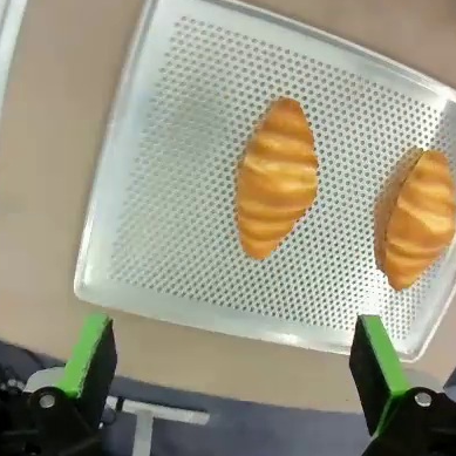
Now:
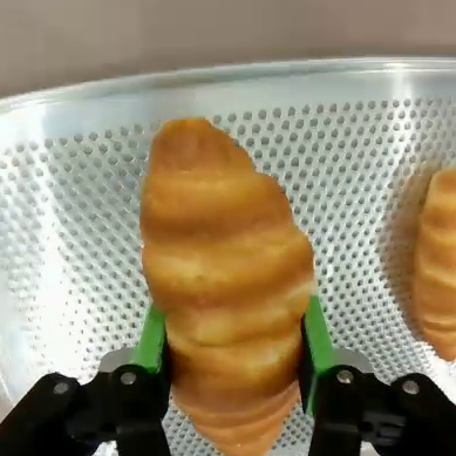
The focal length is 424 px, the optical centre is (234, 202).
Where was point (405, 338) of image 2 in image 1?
[371, 262]
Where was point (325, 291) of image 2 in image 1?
[336, 195]
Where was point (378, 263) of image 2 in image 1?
[373, 193]
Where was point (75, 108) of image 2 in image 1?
[252, 19]
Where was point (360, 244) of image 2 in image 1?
[367, 175]
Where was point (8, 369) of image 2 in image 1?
[111, 159]
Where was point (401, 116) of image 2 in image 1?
[416, 110]
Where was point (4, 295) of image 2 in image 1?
[145, 105]
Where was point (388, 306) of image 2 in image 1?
[369, 229]
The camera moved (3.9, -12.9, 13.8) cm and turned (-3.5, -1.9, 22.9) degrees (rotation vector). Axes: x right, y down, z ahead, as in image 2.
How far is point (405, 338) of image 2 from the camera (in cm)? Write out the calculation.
Match in image 1: (371, 262)
Lens distortion: too large to triangulate
Depth by eye ~ 29.1 cm
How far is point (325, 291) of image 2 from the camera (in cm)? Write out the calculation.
Match in image 1: (336, 195)
Lens distortion: small
Without the rotation = (336, 195) rotated by (3.5, 1.9, -22.9) degrees = (335, 127)
Disparity in y = 127 - 291 = -164 px
Pixels from centre = 127 - 202 = -75 px
Depth = (focal length * move down - pixels from centre * move ahead) / disparity = (424 * (-12.9) - (-75) * 13.8) / (-164) = (-5469.6 - (-1035)) / (-164) = -4434.6 / (-164) = 27.0 cm
